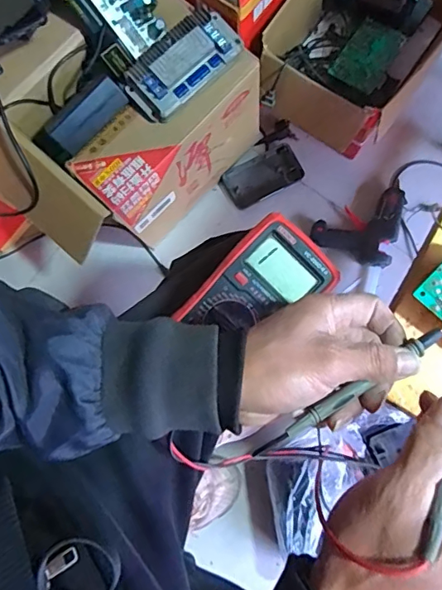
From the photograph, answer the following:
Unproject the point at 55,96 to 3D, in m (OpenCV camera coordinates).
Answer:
(-0.261, -0.314, 0.748)

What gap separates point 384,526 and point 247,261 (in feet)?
0.79

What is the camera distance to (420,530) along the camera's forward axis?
254 millimetres

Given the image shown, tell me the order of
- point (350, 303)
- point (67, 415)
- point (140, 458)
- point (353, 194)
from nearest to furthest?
point (67, 415)
point (350, 303)
point (140, 458)
point (353, 194)

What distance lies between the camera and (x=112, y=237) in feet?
3.19

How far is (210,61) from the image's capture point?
26.19 inches

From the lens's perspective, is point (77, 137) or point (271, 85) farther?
point (271, 85)

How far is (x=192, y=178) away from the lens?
0.82 metres

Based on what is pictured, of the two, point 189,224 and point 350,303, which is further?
point 189,224

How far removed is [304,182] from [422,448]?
747mm

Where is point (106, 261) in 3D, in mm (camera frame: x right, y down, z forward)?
(-231, -72, 992)

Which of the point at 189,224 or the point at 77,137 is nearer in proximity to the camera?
the point at 77,137

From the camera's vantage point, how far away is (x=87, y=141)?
714 mm

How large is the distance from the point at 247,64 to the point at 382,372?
1.772 feet

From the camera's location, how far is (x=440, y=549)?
248mm

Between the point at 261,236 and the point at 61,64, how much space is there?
50.2cm

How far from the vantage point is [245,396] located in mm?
295

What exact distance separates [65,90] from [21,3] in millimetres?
134

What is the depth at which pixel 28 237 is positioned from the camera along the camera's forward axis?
3.215 feet

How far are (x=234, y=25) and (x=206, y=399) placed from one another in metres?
0.67

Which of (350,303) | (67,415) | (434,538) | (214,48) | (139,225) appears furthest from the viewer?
(139,225)

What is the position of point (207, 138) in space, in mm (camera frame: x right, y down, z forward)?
(-21, -247, 740)

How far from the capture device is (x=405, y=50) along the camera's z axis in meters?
0.95
